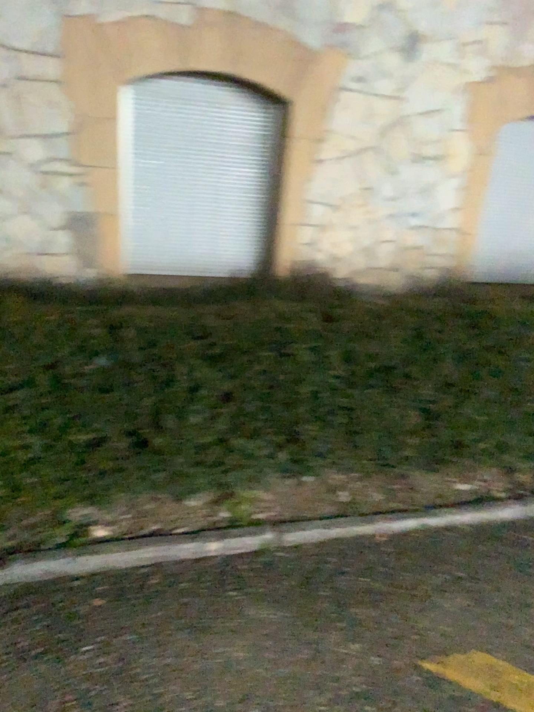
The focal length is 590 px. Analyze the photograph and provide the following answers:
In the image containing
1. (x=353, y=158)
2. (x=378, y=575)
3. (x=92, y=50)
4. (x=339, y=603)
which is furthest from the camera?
(x=353, y=158)

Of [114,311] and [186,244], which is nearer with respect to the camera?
[114,311]

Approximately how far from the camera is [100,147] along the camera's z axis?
447cm

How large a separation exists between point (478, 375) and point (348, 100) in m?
3.30

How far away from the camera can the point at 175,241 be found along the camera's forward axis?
4840 mm

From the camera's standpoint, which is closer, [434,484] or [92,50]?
[434,484]

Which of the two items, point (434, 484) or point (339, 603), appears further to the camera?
point (434, 484)

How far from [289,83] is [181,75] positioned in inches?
33.2

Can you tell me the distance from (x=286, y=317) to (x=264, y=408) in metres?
0.33

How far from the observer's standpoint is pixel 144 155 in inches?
180

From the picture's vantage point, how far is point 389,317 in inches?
84.6

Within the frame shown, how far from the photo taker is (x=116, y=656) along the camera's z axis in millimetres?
1648

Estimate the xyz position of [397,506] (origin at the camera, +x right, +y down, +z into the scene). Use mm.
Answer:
(523, 627, 2334)

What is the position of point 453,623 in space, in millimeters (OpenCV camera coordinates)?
(584, 856, 1832)

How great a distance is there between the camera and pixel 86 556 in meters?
1.96

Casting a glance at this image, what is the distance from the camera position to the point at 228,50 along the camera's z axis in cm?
447

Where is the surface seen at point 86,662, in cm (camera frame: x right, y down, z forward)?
(-50, 87, 163)

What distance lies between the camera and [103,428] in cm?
188

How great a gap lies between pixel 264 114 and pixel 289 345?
11.1ft

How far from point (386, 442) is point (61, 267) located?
10.9 ft

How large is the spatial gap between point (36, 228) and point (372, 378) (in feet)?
11.0

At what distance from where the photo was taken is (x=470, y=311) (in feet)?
7.46

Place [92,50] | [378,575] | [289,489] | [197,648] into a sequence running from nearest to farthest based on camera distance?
[197,648], [378,575], [289,489], [92,50]
